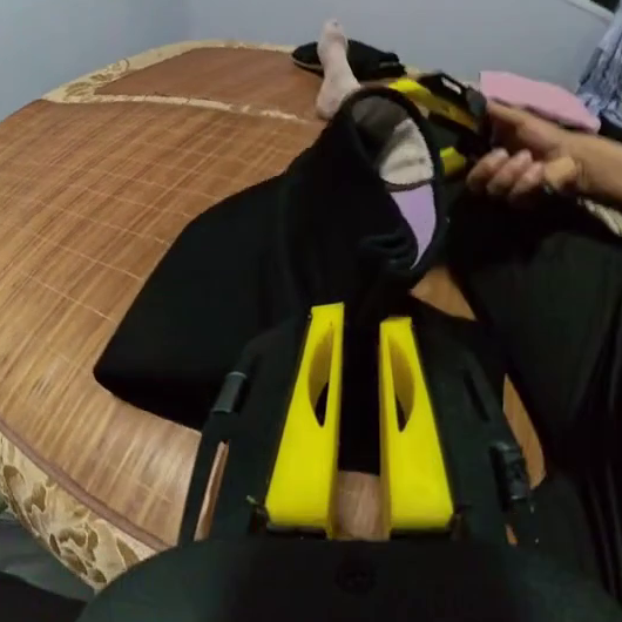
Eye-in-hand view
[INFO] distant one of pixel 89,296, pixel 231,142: pixel 231,142
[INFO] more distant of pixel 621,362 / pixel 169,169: pixel 169,169
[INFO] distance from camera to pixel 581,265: 343 mm
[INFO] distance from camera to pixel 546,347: 359 mm
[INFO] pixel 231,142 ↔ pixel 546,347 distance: 793 mm
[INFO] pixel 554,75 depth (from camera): 1575 mm
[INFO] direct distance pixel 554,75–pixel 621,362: 2569 mm
